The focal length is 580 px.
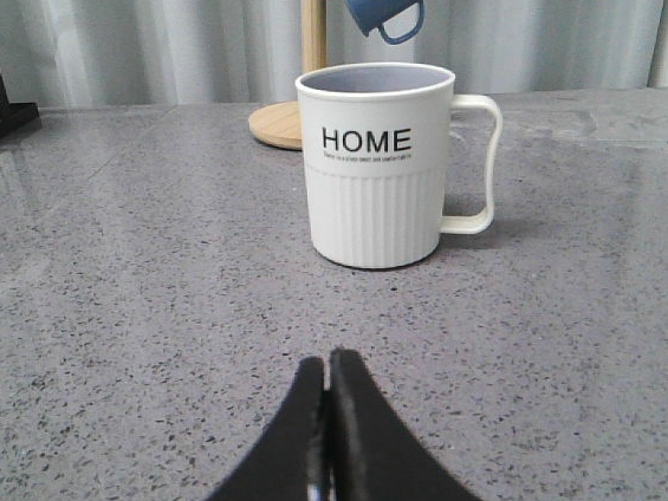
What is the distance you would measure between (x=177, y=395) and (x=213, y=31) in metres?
0.541

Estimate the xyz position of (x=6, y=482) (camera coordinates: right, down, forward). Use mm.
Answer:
(-110, 78, 196)

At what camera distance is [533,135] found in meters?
0.521

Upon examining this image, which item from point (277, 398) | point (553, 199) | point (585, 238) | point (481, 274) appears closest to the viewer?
point (277, 398)

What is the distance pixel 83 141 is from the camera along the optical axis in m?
0.560

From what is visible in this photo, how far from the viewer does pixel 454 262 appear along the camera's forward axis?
1.040 feet

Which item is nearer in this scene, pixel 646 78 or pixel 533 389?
pixel 533 389

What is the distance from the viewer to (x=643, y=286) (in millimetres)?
288

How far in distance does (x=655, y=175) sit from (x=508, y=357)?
0.839 ft

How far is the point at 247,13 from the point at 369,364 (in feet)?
1.741

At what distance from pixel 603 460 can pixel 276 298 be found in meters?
0.159

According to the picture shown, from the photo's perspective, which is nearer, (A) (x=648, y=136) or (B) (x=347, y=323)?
(B) (x=347, y=323)

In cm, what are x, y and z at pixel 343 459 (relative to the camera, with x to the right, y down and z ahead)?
(0.1, 3.1, 8.6)

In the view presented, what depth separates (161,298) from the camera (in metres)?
0.296

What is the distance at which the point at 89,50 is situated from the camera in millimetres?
672

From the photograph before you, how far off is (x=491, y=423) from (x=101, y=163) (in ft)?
1.329

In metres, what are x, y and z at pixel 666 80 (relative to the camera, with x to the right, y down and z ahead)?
(0.383, -0.196, 0.674)

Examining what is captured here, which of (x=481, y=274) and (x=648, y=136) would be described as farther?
(x=648, y=136)

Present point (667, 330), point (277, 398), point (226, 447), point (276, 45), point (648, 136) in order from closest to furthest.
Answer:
1. point (226, 447)
2. point (277, 398)
3. point (667, 330)
4. point (648, 136)
5. point (276, 45)

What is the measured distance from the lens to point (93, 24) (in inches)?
25.93

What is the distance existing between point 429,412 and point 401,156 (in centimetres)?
12.1

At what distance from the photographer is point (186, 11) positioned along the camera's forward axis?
0.647 meters

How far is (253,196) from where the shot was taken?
41.5 cm
